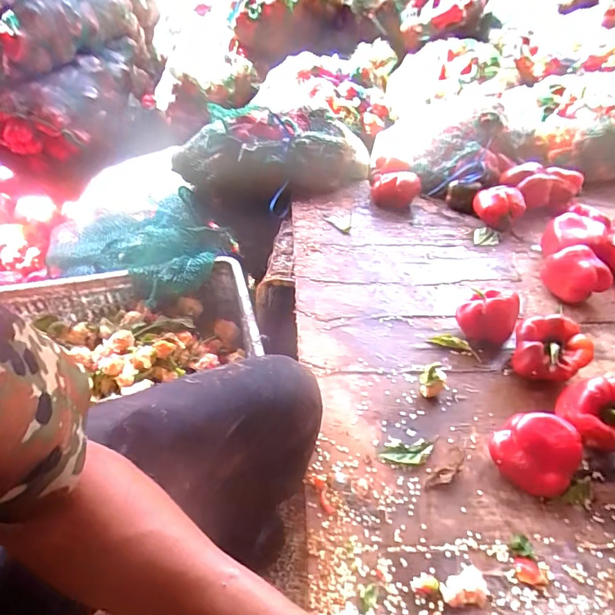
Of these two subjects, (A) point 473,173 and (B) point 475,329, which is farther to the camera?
(A) point 473,173

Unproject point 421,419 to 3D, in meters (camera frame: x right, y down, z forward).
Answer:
(0.151, 0.148, 0.573)

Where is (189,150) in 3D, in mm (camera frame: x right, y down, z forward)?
(-267, -357, 987)

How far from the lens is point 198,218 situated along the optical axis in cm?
106.8

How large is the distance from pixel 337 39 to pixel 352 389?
1.963 meters

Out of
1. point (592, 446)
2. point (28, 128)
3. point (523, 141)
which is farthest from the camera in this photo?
point (28, 128)

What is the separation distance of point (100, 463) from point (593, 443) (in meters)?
0.557

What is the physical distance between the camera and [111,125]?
1.436 m

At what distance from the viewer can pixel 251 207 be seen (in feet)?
3.506

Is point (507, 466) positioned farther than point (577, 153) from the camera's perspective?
No

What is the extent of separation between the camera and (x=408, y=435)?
0.555 meters

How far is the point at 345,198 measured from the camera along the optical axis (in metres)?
1.017

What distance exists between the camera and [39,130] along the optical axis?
1340 millimetres

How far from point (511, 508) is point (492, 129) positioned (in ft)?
2.919

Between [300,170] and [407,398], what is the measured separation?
25.69 inches

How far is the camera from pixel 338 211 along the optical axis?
37.65 inches

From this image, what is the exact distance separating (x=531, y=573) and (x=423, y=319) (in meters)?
0.370

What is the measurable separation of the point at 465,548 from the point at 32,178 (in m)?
1.572

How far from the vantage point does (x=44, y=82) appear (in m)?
1.296

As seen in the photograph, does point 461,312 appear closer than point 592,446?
No

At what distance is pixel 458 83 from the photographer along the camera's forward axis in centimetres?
138.6

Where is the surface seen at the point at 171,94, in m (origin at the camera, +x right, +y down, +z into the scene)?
(-0.457, -0.716, 1.463)

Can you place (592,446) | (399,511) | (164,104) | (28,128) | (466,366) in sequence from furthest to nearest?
(164,104) → (28,128) → (466,366) → (592,446) → (399,511)
